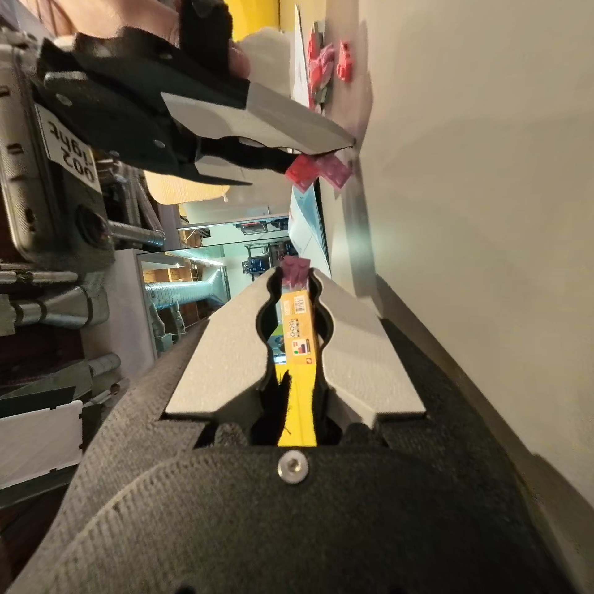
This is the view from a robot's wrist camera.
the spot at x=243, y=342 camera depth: 85 mm.
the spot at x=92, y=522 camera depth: 44 mm.
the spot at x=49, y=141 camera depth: 124 mm.
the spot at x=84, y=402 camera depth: 2536 mm.
